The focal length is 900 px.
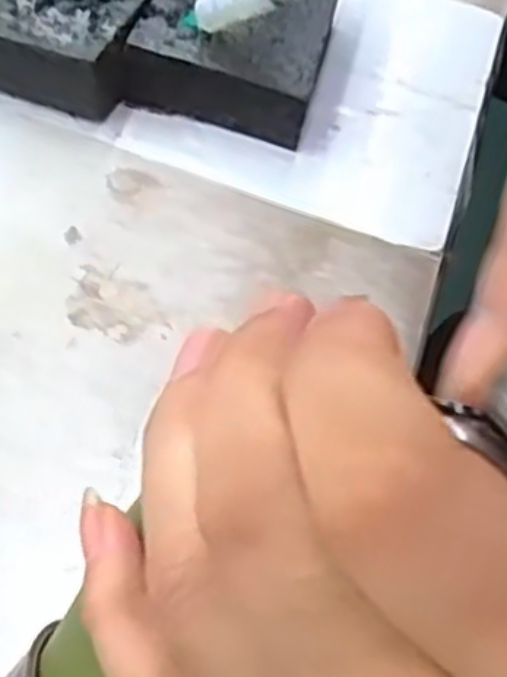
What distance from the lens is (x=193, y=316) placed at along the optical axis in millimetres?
372

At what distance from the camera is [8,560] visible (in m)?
0.308

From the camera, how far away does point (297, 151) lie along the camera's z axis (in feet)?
1.410

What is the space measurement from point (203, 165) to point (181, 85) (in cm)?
3.8

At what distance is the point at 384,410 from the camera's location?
12.0cm

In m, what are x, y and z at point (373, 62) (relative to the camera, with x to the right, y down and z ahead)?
(0.059, -0.137, 0.469)

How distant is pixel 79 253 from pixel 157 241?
0.112 ft

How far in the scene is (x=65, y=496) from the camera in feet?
1.053

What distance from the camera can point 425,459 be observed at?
11.4 cm

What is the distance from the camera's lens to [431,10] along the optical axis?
49.8 cm

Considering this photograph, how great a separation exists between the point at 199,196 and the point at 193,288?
5.2 centimetres

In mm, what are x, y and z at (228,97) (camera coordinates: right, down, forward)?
(-12, -109, 419)

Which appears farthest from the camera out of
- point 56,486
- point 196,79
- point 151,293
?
point 196,79

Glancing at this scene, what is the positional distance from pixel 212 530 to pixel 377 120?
35.2cm

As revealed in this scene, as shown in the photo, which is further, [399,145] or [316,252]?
[399,145]

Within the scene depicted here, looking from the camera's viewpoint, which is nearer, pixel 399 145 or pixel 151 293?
pixel 151 293

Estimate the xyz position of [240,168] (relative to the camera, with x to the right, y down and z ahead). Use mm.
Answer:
(-7, -77, 421)

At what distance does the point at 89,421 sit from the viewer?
33.9 centimetres

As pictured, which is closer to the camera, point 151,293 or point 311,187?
point 151,293

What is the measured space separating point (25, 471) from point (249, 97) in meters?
0.199

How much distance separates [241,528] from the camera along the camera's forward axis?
126 mm

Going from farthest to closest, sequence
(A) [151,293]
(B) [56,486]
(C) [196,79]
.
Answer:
(C) [196,79] → (A) [151,293] → (B) [56,486]

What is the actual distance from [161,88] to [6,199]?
0.090 metres
